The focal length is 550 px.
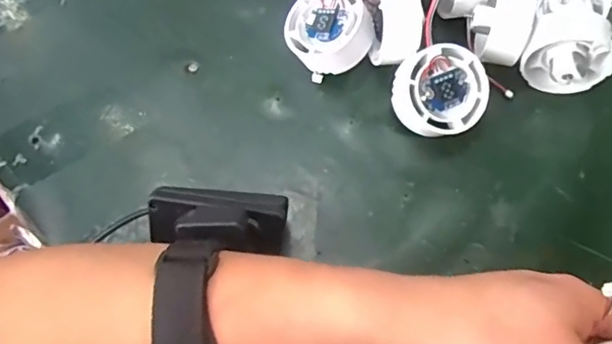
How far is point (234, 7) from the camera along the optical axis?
0.39 m

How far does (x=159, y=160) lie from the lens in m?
0.34

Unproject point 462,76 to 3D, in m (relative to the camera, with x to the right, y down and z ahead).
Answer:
(0.097, -0.059, 0.332)

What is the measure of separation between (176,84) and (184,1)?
76 mm

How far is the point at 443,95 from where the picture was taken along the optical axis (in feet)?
1.08

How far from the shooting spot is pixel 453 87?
32.9 cm

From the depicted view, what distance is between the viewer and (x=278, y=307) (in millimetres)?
222

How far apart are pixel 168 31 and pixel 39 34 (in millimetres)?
86

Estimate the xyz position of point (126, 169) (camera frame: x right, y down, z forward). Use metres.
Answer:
(-0.110, -0.001, 0.337)

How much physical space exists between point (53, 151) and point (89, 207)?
4.5cm

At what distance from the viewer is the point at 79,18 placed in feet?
1.27

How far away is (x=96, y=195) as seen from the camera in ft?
1.07

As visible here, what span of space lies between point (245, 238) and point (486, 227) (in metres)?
0.14

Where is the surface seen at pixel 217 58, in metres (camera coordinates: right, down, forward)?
(-0.061, -0.079, 0.377)

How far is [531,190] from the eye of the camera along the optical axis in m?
0.32

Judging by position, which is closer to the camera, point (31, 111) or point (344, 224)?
point (344, 224)

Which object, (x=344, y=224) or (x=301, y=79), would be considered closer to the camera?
(x=344, y=224)

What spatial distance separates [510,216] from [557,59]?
0.11m

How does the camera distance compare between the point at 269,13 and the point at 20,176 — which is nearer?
the point at 20,176

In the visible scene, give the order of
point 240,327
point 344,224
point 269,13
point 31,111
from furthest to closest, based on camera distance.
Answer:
point 269,13 → point 31,111 → point 344,224 → point 240,327

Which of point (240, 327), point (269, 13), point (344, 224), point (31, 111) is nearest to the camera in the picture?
point (240, 327)

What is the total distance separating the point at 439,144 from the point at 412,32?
7.3cm

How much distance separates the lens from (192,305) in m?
0.23
